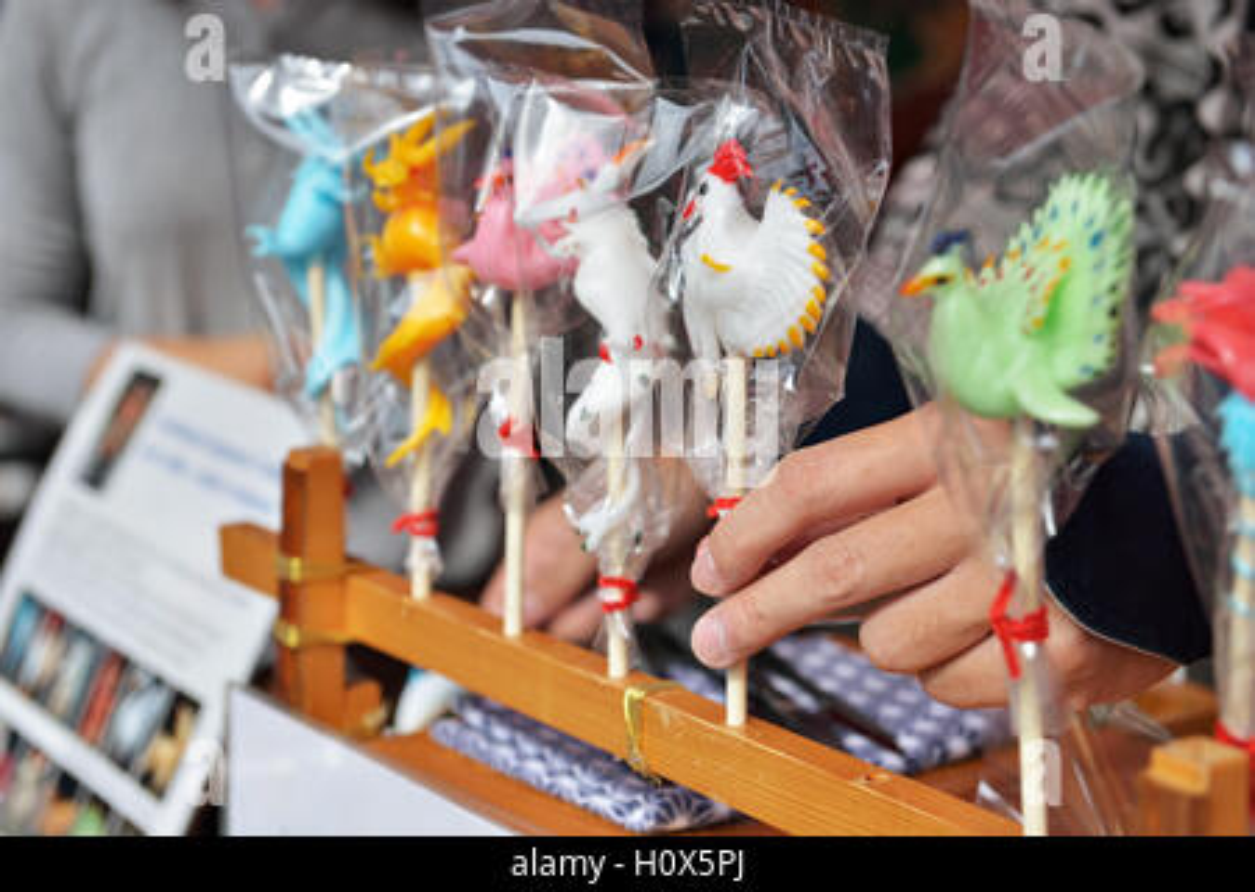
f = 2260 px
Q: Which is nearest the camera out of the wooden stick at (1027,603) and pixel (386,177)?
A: The wooden stick at (1027,603), I think.
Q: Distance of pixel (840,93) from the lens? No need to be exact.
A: 88 centimeters.
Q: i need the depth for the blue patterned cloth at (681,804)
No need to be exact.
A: The camera is 99 centimeters from the blue patterned cloth at (681,804).
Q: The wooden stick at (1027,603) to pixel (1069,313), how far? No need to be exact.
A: My estimate is 11 centimeters.
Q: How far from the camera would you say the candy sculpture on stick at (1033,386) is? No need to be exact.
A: The camera is 77 centimeters from the candy sculpture on stick at (1033,386).
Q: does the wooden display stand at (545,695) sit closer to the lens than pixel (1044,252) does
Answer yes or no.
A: no
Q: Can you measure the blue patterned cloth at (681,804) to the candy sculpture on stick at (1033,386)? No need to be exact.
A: Around 31 centimeters.
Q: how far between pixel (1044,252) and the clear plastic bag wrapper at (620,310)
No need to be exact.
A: About 20 centimeters.
